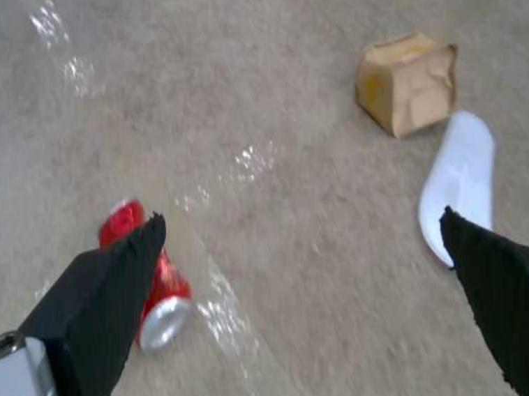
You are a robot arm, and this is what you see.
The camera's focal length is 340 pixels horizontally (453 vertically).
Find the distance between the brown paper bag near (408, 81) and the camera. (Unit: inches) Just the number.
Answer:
20.6
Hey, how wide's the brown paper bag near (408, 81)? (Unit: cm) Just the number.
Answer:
16.8
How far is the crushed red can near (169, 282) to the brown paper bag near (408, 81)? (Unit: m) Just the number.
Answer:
0.418
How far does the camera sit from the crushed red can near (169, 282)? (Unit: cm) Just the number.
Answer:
32.7
